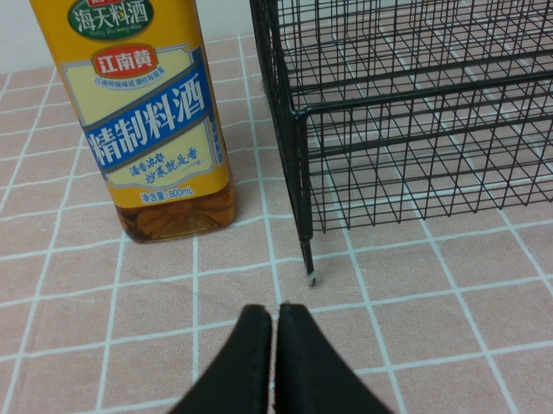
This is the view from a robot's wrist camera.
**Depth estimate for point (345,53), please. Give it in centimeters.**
Roughly 55.5 centimeters.

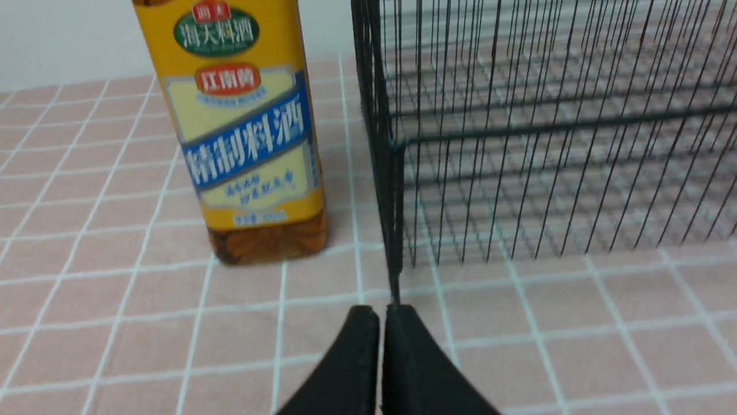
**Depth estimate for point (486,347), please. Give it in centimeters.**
Roughly 32.5 centimeters.

